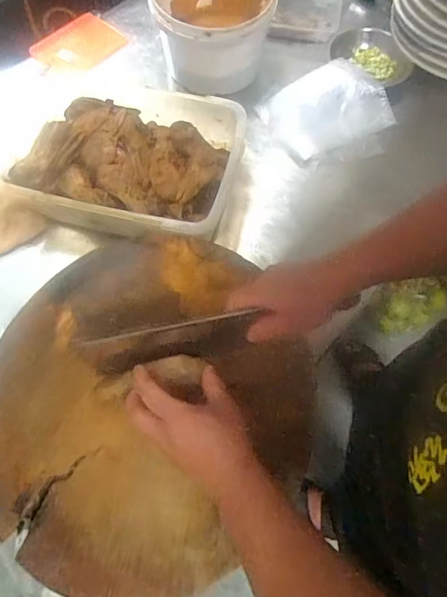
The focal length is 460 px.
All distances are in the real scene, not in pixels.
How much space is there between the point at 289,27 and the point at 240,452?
31.23 inches

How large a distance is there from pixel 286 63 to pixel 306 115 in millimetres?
173

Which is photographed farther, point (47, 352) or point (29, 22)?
point (29, 22)

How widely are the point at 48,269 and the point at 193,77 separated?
0.425 meters

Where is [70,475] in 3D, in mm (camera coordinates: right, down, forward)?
(-168, 182, 573)

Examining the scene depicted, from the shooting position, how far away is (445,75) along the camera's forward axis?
0.740m

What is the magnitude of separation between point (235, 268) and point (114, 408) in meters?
0.228

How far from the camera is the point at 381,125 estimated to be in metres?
0.792

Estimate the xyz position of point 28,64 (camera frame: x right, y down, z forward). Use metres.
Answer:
(-0.375, -0.451, 0.815)

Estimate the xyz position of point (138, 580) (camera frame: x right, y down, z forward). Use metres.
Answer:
(-0.081, 0.261, 0.527)

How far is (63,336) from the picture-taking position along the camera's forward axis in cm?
63.0

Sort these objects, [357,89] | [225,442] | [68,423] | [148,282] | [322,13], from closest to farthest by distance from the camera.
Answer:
1. [225,442]
2. [68,423]
3. [148,282]
4. [357,89]
5. [322,13]

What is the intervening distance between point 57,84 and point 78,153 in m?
0.233

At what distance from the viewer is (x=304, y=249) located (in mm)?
737

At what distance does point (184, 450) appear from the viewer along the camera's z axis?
0.505 meters

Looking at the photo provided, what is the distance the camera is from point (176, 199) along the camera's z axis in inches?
27.20

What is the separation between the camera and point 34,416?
0.596 meters

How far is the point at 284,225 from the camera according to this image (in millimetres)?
750

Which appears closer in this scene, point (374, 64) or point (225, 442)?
point (225, 442)

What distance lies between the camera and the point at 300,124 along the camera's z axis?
0.779 metres

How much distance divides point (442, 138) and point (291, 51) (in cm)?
35.5

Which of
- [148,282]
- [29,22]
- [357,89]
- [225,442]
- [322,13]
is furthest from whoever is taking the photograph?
[29,22]

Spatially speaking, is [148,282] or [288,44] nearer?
[148,282]
